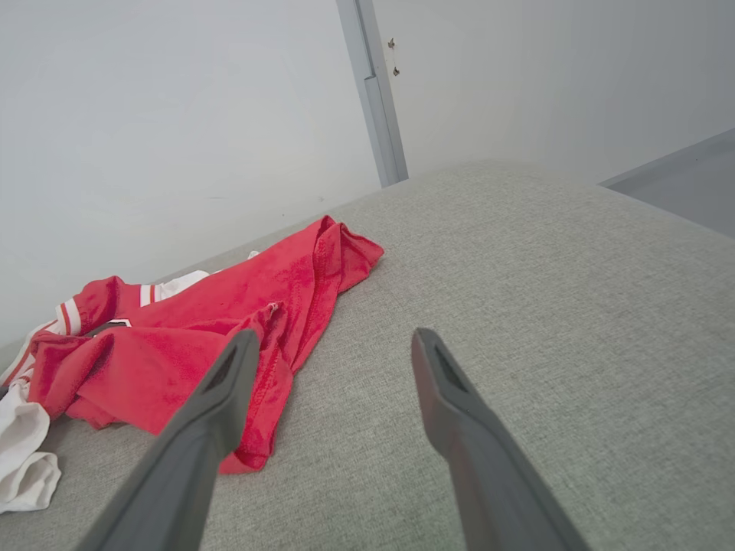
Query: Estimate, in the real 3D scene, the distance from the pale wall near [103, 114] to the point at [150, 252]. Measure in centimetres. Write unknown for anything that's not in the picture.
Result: 19.6 cm
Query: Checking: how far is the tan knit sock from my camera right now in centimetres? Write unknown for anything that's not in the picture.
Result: unknown
